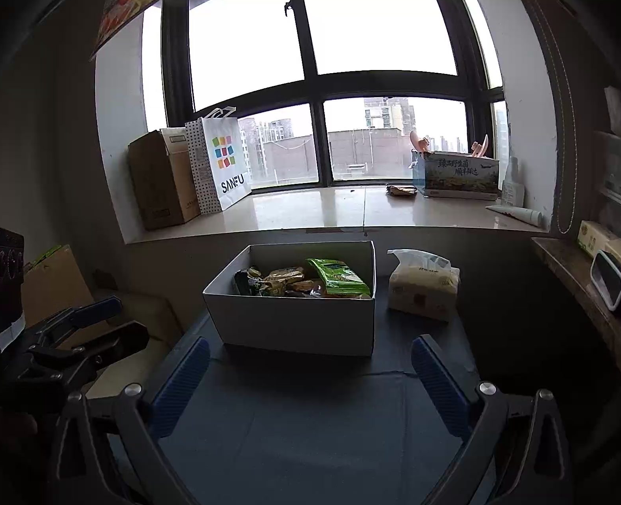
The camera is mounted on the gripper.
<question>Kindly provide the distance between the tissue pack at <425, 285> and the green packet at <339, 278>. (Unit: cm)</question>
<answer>Around 16.2 centimetres.</answer>
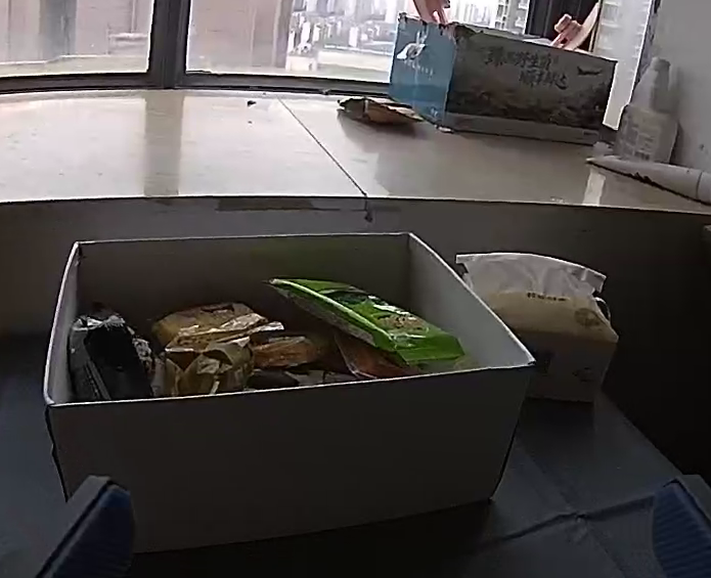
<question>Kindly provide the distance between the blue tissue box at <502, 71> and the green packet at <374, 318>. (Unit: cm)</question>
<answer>Around 60.3 centimetres.</answer>
